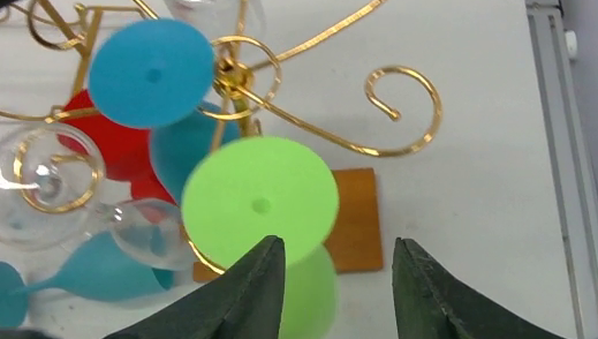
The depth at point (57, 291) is 23.3 in.
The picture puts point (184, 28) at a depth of 12.3 in.
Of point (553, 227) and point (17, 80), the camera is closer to point (553, 227).
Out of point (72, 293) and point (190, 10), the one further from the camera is point (72, 293).
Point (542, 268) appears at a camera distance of 22.1 in.
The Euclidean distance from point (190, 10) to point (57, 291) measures 15.5 in.
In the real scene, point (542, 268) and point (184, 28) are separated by 18.8 in, point to point.
